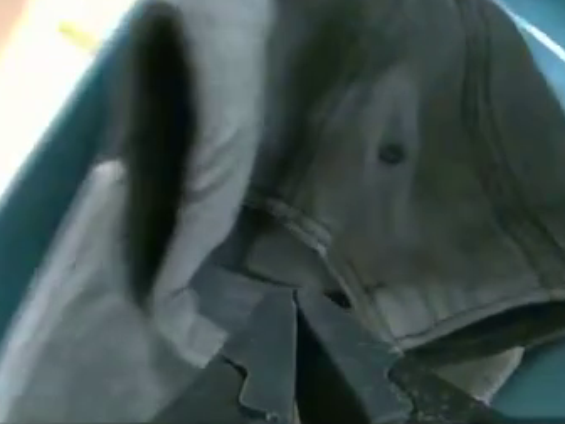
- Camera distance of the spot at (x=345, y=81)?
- 20 cm
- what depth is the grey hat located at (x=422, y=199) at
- 20 cm
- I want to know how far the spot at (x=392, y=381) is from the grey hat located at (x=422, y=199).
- 14 cm
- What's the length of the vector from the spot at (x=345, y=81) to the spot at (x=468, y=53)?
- 4 cm
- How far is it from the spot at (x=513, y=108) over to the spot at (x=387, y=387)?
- 16 cm
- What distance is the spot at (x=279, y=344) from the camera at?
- 8 cm
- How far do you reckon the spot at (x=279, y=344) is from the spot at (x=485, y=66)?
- 16 cm
